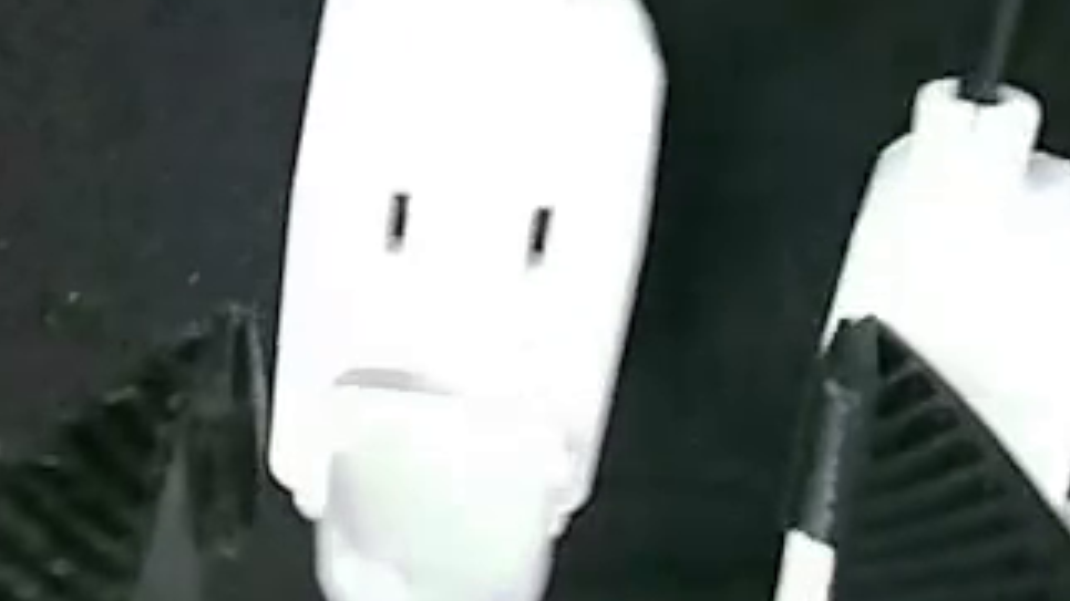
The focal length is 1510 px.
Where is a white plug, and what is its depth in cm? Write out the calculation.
Position in the image: (473, 171)
Edge pixels: (281, 351), (609, 401)
Apparent size = √((609 - 281)² + (401 - 351)²) = 332 px
Physical size ≈ 2.8 cm
Depth = focal length · physical size / apparent size = 1510 · 2.8 / 332 = 12.7 cm
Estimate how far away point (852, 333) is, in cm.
12.9
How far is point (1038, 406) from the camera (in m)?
0.128
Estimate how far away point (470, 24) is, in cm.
12.2
